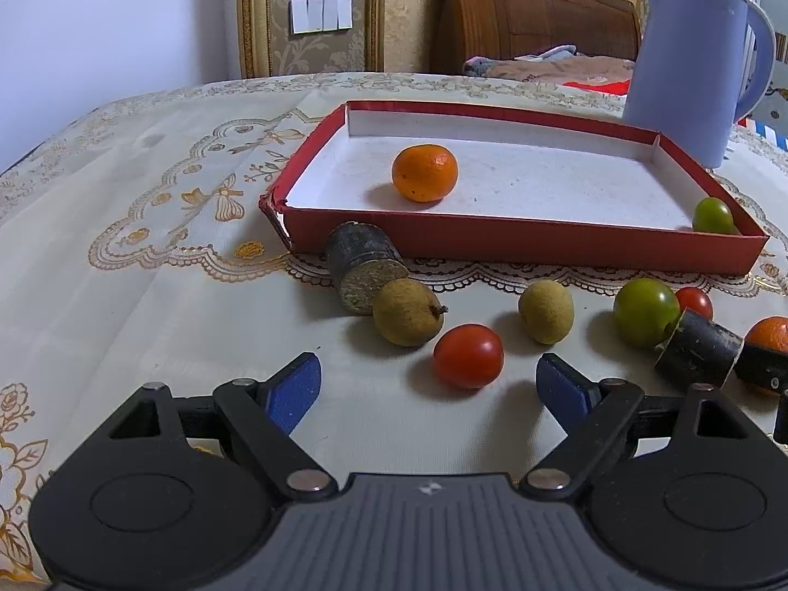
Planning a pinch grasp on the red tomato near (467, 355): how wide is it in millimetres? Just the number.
27
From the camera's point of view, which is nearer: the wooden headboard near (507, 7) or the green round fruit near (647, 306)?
green round fruit
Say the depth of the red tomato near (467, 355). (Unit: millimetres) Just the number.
152
